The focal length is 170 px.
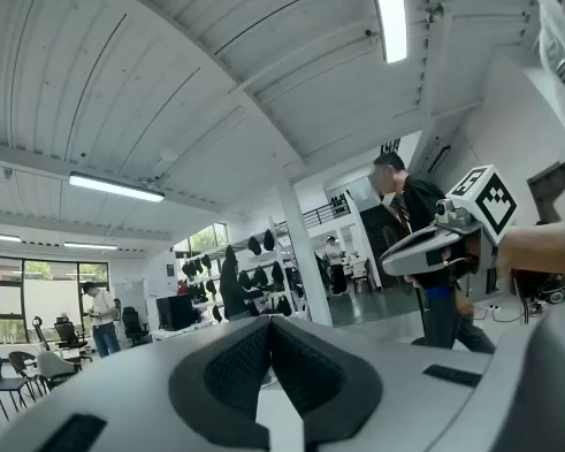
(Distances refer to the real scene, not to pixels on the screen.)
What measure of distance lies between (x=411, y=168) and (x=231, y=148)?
4.00 m

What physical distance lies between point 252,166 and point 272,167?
0.34 metres

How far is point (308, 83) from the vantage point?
4.900ft

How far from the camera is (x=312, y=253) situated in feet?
8.49

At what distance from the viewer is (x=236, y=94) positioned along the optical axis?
48.98 inches

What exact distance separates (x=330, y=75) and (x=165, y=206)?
3.30 m

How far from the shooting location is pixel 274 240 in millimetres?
2211

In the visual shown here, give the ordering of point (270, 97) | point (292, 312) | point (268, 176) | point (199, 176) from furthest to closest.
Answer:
point (268, 176)
point (199, 176)
point (292, 312)
point (270, 97)

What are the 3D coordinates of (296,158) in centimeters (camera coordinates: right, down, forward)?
(20.4, -96.4, 238.4)

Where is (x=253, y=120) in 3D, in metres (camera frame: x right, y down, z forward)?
(-0.310, -1.208, 1.784)

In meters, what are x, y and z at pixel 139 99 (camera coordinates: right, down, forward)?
(-1.256, -1.163, 1.065)

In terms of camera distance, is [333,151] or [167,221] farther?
[167,221]

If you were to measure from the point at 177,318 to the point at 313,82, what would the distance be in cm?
338.7

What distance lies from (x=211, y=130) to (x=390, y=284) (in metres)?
4.40

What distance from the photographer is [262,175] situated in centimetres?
292.4

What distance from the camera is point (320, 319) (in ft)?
7.86

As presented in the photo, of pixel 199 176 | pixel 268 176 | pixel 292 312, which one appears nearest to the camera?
pixel 292 312

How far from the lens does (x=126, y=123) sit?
1.20m

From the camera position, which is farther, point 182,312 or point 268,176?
point 268,176

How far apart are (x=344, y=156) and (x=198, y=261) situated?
295.6 cm

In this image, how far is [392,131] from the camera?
88.17 inches

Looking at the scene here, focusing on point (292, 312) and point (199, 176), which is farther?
point (199, 176)

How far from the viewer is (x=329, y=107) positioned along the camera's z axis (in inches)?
72.78
